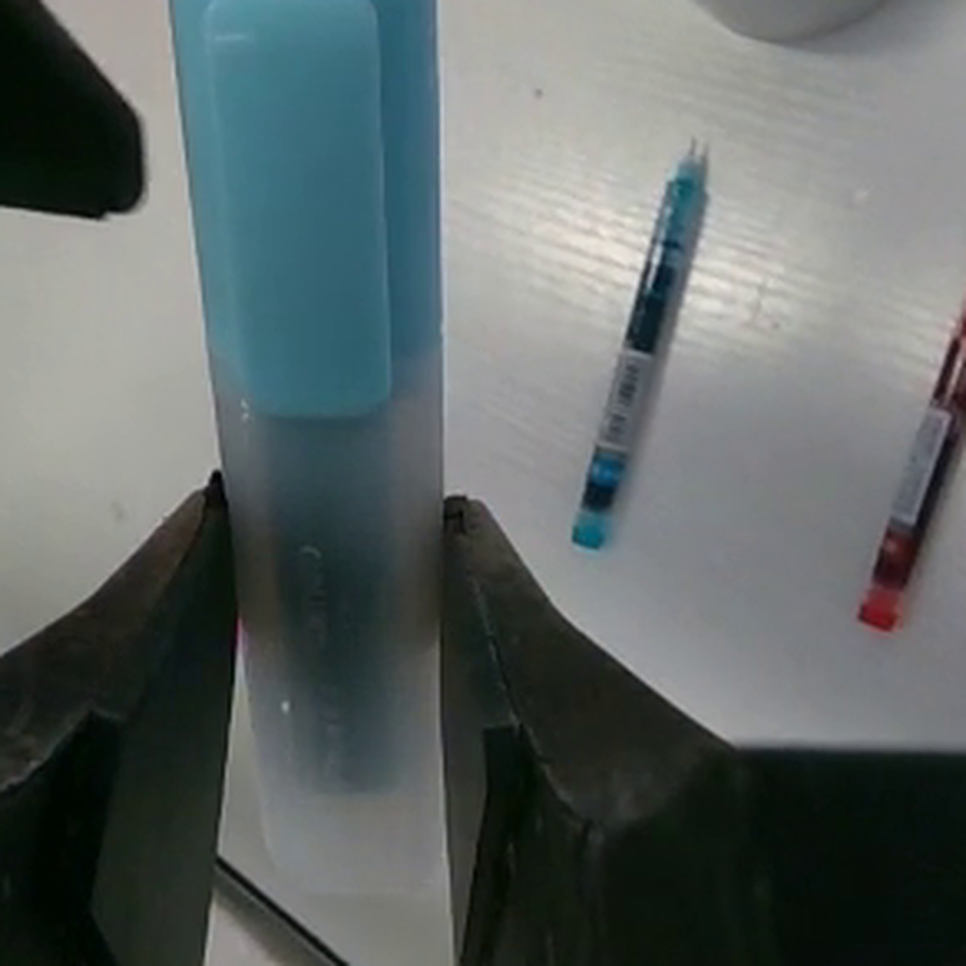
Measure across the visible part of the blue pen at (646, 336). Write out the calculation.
Actual span ≈ 12.2 cm
Endpoints: (586, 548), (700, 147)
Span in the image = √((700 - 586)² + (548 - 147)²) = 417 px
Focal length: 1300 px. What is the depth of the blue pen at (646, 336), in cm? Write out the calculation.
Depth = focal length · actual span / span in the image = 1300 · 12.2 / 417 = 38.0 cm
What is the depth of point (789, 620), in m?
0.350
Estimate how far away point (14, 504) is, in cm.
53.1
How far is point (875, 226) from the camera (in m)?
0.350
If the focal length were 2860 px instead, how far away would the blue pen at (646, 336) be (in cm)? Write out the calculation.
Depth = focal length · actual span / span in the image = 2860 · 12.2 / 417 = 83.7 cm
